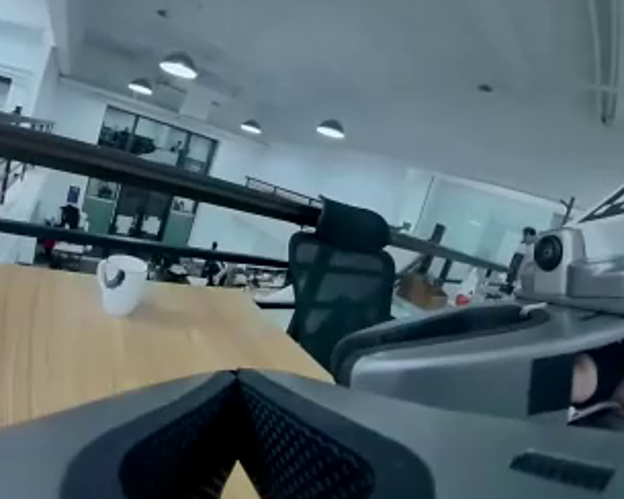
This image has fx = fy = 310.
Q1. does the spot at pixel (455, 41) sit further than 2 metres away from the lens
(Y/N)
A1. Y

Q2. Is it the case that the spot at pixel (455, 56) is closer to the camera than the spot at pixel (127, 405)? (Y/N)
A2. N

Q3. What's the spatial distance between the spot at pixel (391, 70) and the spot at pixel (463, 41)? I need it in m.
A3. Around 1.12 metres

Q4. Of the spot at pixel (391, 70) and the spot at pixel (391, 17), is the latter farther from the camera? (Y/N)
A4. N

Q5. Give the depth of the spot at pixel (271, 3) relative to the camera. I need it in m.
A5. Around 2.97 metres

